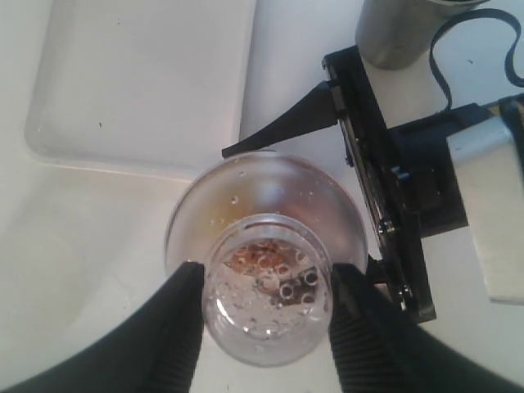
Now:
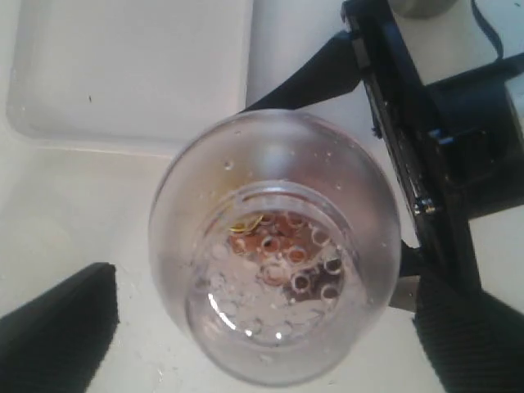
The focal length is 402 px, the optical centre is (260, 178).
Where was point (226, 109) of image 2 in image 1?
[221, 138]
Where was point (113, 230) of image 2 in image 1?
[114, 242]
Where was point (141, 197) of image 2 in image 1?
[141, 213]
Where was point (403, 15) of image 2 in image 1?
[375, 65]
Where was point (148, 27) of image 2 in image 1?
[156, 65]
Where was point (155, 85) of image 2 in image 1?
[160, 115]
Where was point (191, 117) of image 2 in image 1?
[191, 143]
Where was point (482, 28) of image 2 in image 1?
[439, 80]
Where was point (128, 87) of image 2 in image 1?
[136, 115]
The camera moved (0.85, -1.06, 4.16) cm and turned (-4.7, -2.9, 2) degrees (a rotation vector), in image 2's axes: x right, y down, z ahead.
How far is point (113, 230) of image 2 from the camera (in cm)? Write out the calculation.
Match in image 1: (114, 242)
Lens distortion: small
Without the rotation = (114, 242) rotated by (4.7, 2.9, -2) degrees = (140, 212)
Shift in x = 140 - 113 = 27 px
Pixels from centre = 140 - 260 = -120 px
Depth = (focal length * move right - pixels from centre * move ahead) / shift = (402 * 0.85 - (-120) * 4.16) / 27 = (341.7 - (-499.2)) / 27 = 840.9 / 27 = 31.1 cm
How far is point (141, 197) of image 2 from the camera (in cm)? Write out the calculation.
Match in image 1: (141, 213)
Lens distortion: small
Without the rotation = (141, 213) rotated by (4.7, 2.9, -2) degrees = (164, 183)
Shift in x = 164 - 141 = 23 px
Pixels from centre = 164 - 260 = -96 px
Depth = (focal length * move right - pixels from centre * move ahead) / shift = (402 * 0.85 - (-96) * 4.16) / 23 = (341.7 - (-399.36)) / 23 = 741.06 / 23 = 32.2 cm
